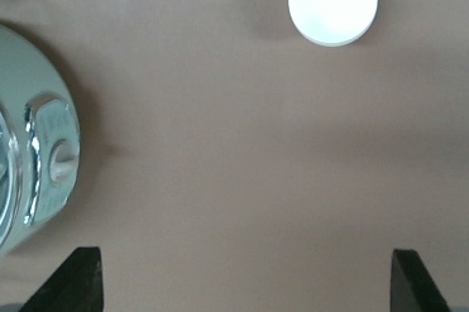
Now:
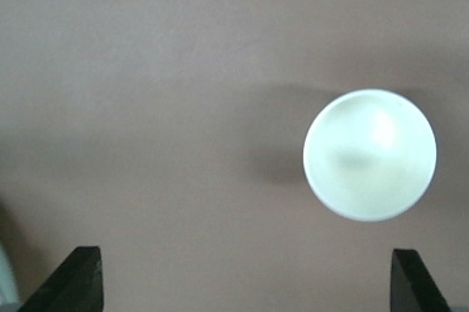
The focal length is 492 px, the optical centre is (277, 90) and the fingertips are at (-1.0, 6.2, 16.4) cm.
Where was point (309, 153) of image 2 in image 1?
out of view
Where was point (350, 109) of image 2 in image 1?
out of view
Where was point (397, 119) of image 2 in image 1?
out of view
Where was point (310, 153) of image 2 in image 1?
out of view
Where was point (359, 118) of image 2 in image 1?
out of view
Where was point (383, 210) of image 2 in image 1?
[344, 38]
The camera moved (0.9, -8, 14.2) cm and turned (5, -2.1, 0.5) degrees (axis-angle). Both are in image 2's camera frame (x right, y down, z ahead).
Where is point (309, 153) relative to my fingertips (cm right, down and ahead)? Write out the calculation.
Match in image 1: out of view, so can't triangulate
Depth by eye ≈ 29.4 cm
Right of the camera = (x − centre x) × depth / focal length = (309 − 277) × 29.4 / 492 = 1.9 cm
Down from the camera = (y − centre y) × depth / focal length = (153 − 90) × 29.4 / 492 = 3.8 cm
Offset = (right, down, depth) − fingertips = (1.9, 3.8, 29.4) − (-1.0, 6.2, 16.4) = (2.9, -2.4, 13.0) cm
Between the fingers? no
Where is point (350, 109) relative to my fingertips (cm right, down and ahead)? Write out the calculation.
Match in image 1: out of view, so can't triangulate
Depth by eye ≈ 31.4 cm
Right of the camera = (x − centre x) × depth / focal length = (350 − 277) × 31.4 / 492 = 4.7 cm
Down from the camera = (y − centre y) × depth / focal length = (109 − 90) × 31.4 / 492 = 1.2 cm
Offset = (right, down, depth) − fingertips = (4.7, 1.2, 31.4) − (-1.0, 6.2, 16.4) = (5.7, -5.0, 15.0) cm
Between the fingers? no
